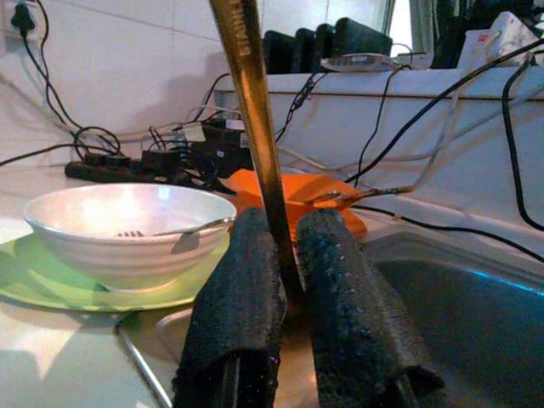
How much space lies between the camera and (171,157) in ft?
2.059

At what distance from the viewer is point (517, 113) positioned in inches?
16.79

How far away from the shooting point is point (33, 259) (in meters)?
0.309

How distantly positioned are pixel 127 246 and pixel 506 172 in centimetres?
46.5

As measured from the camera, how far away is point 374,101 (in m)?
0.568

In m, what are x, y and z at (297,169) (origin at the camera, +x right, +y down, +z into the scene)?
(0.055, -0.065, 0.715)

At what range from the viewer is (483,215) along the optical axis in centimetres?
47.6

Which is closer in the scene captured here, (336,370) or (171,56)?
(336,370)

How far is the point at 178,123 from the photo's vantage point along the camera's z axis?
0.873 meters

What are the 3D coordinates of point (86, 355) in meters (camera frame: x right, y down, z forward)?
(-0.122, 0.102, 0.222)

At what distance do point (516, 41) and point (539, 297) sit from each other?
1.075ft

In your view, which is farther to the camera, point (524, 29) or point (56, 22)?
point (56, 22)

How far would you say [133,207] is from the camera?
339mm

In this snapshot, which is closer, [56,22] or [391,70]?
[391,70]

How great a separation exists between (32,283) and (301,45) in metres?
0.694

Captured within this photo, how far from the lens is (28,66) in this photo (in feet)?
2.142

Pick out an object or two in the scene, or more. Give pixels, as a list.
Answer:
- long brass-coloured utensil [251, 93]

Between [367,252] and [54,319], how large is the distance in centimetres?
33.3
